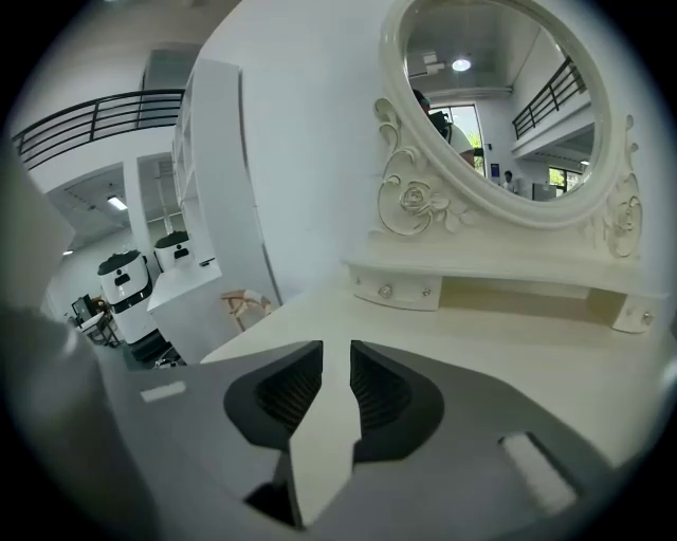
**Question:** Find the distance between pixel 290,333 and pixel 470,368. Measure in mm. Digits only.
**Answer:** 292

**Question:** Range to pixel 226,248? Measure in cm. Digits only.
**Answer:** 70.0

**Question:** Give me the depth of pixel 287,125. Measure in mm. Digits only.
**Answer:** 481

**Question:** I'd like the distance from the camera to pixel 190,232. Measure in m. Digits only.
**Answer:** 1.058

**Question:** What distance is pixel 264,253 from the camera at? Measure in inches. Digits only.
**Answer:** 34.8

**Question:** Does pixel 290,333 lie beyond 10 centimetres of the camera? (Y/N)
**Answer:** Y

